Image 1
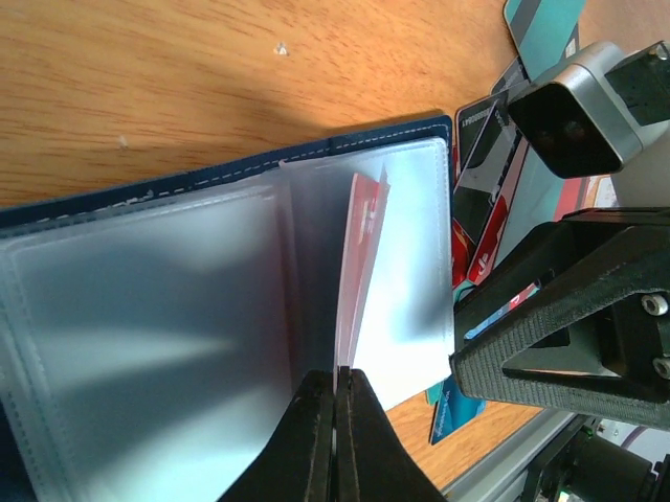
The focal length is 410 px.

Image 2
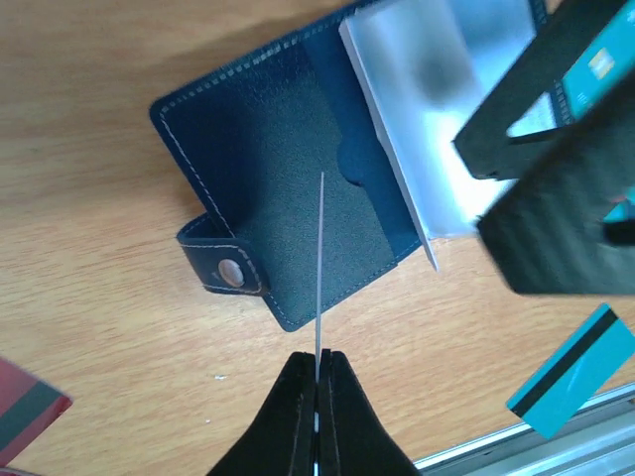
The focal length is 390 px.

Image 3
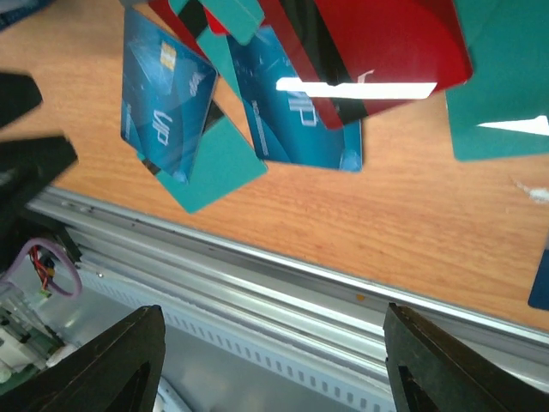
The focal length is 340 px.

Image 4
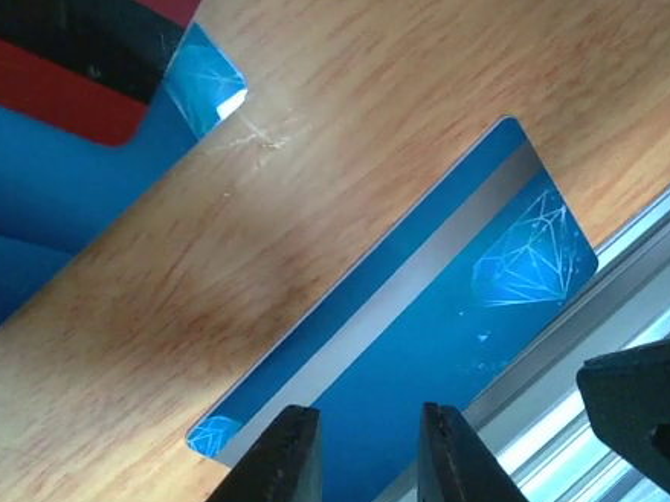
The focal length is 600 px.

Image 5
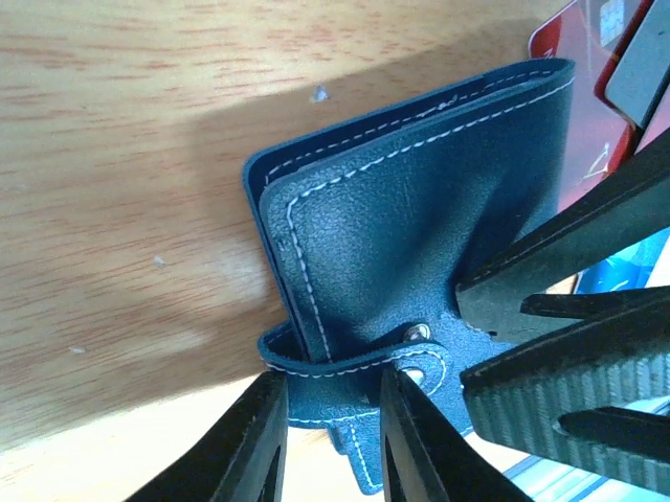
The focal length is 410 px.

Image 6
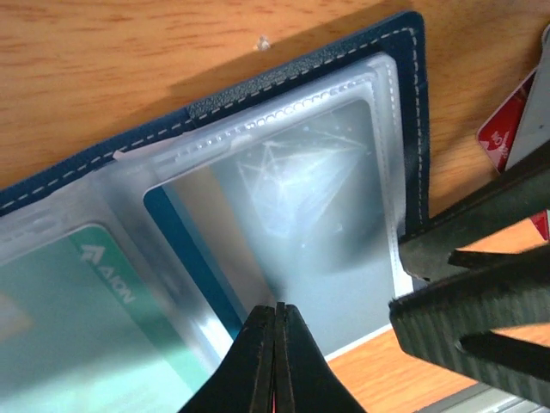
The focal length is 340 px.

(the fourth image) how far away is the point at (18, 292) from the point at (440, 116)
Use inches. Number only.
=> 2.8
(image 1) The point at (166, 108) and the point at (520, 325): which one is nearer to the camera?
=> point at (166, 108)
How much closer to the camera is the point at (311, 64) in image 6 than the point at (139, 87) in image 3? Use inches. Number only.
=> 4.1
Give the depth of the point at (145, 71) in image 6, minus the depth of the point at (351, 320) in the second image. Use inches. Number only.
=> -4.7
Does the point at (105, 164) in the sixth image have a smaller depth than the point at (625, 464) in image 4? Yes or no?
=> yes
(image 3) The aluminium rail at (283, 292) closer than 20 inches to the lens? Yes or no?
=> yes
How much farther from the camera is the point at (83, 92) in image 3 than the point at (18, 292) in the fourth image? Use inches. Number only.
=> 4.7
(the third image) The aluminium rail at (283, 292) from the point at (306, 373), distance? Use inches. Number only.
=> 4.0
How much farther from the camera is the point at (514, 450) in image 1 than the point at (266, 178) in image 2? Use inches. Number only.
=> 7.0
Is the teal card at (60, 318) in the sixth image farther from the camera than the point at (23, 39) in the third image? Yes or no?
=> no
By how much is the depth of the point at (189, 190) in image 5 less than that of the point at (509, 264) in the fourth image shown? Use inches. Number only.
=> 2.0
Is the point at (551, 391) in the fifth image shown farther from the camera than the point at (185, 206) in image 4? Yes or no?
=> no
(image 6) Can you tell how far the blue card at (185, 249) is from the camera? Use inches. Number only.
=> 3.2
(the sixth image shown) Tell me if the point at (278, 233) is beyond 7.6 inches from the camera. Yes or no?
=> no
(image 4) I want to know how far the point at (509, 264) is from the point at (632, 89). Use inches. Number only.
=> 1.7
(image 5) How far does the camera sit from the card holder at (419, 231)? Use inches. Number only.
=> 3.3
